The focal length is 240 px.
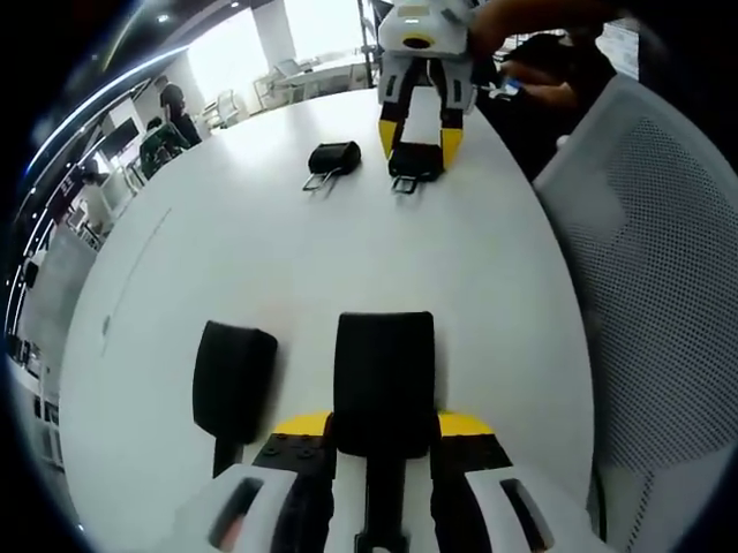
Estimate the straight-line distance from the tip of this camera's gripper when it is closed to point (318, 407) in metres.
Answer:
0.043

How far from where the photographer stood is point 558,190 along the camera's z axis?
0.611ft

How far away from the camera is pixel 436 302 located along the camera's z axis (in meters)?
0.154

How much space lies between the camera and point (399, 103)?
0.197 meters

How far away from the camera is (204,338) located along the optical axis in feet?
0.413

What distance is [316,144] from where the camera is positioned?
286mm

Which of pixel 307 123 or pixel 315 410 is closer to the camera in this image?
pixel 315 410

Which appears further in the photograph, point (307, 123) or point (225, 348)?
point (307, 123)

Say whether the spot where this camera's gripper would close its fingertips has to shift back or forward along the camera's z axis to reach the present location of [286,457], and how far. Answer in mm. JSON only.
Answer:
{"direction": "back", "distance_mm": 54}

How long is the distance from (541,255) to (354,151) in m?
0.213

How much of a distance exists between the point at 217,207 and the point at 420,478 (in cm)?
34.3

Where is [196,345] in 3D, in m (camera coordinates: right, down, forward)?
(-0.152, 0.043, 0.157)

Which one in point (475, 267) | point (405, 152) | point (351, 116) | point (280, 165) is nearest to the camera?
point (475, 267)

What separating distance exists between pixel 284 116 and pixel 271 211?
36.9 cm

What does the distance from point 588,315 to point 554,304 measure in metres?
0.055

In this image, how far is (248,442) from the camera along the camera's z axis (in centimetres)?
11.6

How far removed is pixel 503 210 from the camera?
0.188 metres

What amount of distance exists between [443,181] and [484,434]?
21.4cm

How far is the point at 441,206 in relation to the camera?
19.5 cm

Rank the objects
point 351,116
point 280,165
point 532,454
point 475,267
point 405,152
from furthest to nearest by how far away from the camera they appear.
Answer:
point 351,116 > point 280,165 > point 405,152 > point 475,267 > point 532,454

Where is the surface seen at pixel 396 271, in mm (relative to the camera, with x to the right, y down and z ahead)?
(11, -15, 168)

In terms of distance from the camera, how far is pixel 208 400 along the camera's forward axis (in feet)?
0.360

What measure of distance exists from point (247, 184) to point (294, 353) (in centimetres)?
24.2

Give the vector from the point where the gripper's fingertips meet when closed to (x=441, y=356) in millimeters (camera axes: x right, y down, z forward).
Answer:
(32, -22, 21)

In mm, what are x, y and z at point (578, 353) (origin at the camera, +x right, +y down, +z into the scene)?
(134, 41, 122)

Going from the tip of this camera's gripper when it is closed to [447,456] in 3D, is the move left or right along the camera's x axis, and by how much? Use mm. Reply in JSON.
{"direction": "right", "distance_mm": 18}

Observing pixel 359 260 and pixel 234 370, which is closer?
pixel 234 370
